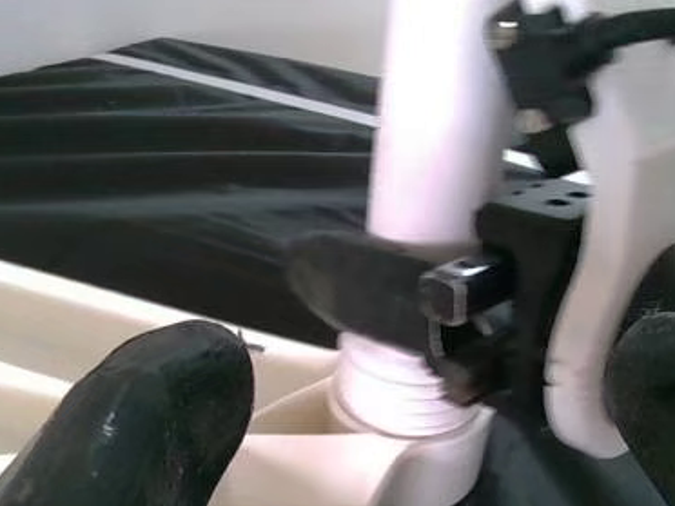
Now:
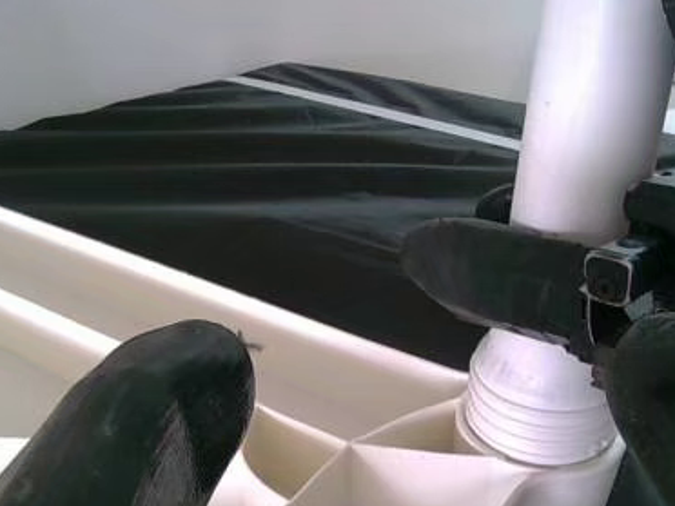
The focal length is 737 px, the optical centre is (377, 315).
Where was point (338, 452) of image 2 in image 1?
hidden
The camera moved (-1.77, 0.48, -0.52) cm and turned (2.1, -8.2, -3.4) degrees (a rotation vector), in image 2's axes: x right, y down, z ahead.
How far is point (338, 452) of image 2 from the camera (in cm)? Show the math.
In image 1: hidden, so can't triangulate
Depth by eye ≈ 22.2 cm
